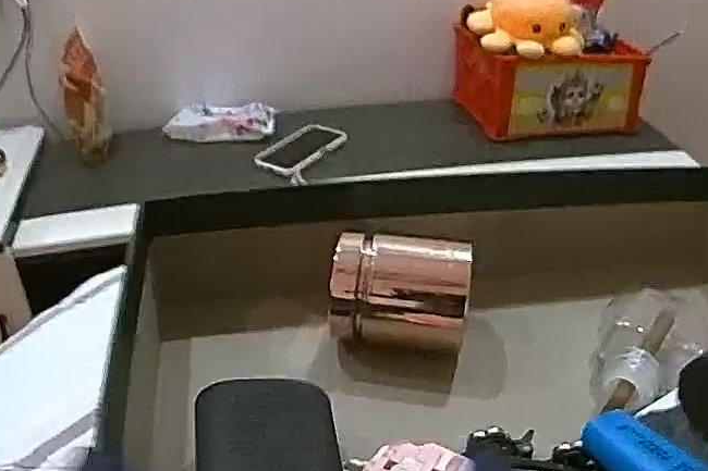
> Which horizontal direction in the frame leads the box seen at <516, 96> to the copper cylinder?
Left
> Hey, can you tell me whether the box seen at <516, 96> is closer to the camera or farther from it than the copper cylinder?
Farther
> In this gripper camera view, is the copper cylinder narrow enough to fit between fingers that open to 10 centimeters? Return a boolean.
True
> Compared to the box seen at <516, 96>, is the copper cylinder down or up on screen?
Down
